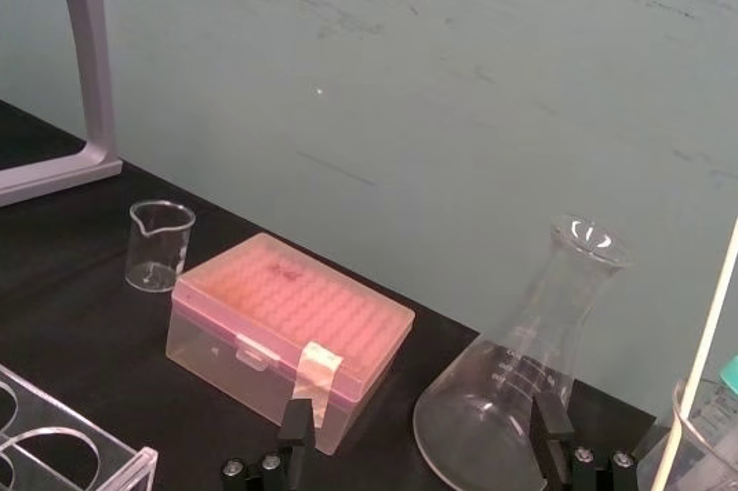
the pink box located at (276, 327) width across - 4.6 inches
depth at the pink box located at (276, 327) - 11.2 inches
